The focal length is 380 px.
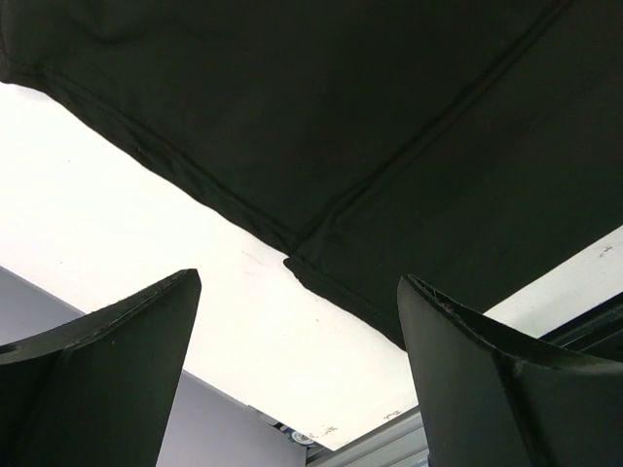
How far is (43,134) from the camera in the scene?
0.819 feet

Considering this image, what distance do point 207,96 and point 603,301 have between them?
0.934 feet

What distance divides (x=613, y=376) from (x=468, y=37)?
0.18m

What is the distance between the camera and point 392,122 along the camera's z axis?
0.21 metres

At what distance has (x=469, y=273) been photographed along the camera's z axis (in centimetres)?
25.3

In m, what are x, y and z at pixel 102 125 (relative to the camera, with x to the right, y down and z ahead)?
(-0.129, -0.070, 0.236)

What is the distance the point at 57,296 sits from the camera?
33.6 centimetres

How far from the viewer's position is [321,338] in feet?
1.03

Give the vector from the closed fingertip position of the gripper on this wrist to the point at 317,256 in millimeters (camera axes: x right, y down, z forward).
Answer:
(11, -5, 113)

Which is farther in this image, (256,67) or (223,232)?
(223,232)

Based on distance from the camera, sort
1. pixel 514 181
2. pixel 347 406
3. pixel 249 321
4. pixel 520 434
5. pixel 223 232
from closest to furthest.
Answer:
pixel 520 434, pixel 514 181, pixel 223 232, pixel 249 321, pixel 347 406

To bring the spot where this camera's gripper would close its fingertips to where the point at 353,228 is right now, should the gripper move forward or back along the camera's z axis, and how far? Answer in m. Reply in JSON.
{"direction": "forward", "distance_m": 0.098}

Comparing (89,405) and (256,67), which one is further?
(256,67)

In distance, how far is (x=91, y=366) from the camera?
0.08 meters

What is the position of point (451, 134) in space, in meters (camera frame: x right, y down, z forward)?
(0.077, -0.056, 0.207)

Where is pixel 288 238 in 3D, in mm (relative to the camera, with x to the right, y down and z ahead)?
(-14, 1, 260)

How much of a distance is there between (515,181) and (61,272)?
0.35 meters

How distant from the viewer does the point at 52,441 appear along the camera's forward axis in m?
0.07

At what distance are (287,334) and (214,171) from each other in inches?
5.86

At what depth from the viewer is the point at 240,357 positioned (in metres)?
0.34

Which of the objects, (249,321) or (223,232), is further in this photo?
(249,321)

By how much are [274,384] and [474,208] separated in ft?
0.79

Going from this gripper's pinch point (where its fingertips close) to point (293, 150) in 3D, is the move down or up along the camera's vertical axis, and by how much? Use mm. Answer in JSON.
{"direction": "up", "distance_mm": 69}

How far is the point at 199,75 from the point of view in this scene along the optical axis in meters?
0.21

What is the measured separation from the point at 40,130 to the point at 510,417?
0.976 feet

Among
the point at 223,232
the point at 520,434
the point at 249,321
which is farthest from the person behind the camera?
the point at 249,321

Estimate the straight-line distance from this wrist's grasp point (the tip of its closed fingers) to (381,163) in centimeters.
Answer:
10.6
